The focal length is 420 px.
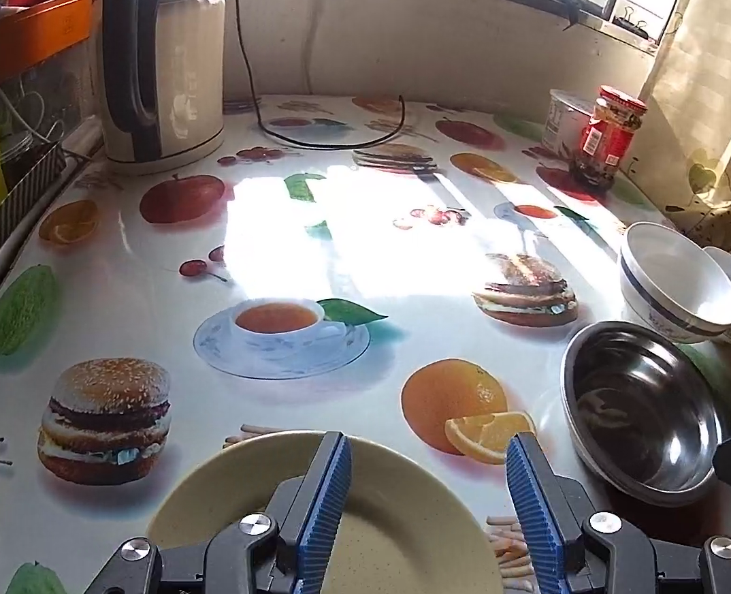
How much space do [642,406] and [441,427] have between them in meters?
0.15

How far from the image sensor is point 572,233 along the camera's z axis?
387 mm

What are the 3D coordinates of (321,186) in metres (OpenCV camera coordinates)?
(-0.043, -0.104, 0.386)

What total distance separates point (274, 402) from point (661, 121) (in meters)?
0.70

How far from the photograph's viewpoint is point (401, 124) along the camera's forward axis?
20.13 inches

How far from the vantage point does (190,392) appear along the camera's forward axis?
0.22 metres

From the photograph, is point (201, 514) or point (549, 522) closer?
point (549, 522)

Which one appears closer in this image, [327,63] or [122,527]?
[122,527]

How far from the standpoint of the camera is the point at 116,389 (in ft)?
0.71

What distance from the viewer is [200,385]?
0.23 metres

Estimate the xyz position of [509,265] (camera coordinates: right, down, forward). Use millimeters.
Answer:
(119, -28, 333)

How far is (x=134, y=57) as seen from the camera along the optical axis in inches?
10.21

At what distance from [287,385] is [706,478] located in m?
0.25

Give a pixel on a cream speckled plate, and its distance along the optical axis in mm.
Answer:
[361,569], 148 mm

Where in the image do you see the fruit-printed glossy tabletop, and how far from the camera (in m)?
(293, 235), 0.329 m

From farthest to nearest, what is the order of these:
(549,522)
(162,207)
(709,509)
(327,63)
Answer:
(327,63) > (162,207) > (709,509) > (549,522)

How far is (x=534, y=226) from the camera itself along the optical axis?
1.260ft

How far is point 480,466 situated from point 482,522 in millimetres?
32

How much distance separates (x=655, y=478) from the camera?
0.20m
